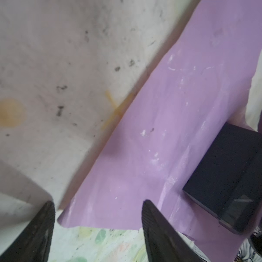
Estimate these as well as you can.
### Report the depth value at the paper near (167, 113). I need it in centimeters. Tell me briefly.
I'd estimate 14.0 centimeters.

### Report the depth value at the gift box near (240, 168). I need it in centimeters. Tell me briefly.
I'd estimate 23.7 centimeters.

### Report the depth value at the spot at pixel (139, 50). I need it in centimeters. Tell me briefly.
I'd estimate 9.3 centimeters.

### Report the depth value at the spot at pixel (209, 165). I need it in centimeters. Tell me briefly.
I'd estimate 25.2 centimeters.

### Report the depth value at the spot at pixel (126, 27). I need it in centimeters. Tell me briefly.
I'd estimate 8.1 centimeters.

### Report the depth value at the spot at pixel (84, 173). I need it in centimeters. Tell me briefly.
I'd estimate 9.9 centimeters.

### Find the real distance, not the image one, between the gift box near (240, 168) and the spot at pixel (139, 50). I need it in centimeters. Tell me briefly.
About 21.9 centimeters, straight-line.

